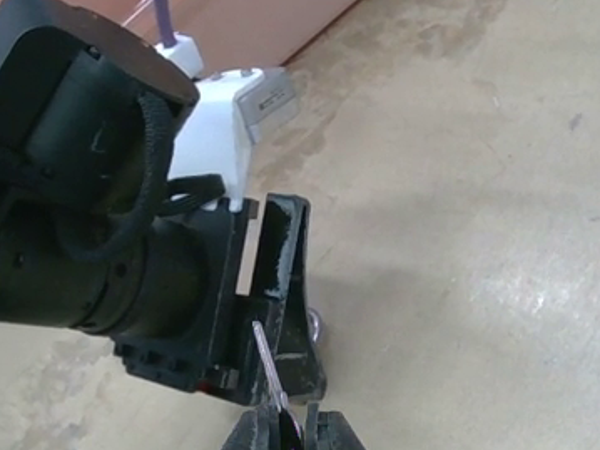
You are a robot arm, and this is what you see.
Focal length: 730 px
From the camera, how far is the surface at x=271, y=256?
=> About 34.1 centimeters.
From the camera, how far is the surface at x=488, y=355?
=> About 35.9 centimeters.
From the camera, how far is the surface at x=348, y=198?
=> About 46.6 centimeters.
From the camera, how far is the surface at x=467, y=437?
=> About 34.4 centimeters.
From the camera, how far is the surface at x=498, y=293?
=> About 37.3 centimeters.
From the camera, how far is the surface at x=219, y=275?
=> About 32.6 centimeters.
